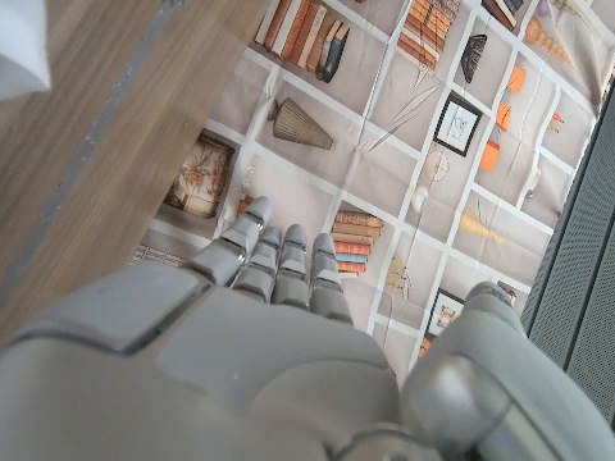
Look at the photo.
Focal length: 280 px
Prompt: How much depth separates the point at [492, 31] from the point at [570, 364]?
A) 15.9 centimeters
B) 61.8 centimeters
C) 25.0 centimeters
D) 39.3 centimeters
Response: D

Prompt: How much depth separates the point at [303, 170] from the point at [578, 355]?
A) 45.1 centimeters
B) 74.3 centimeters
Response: A

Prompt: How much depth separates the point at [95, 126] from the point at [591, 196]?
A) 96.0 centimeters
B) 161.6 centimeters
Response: A

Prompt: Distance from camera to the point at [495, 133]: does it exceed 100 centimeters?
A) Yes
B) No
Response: B

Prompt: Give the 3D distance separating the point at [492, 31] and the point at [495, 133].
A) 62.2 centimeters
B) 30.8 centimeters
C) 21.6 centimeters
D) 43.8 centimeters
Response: C

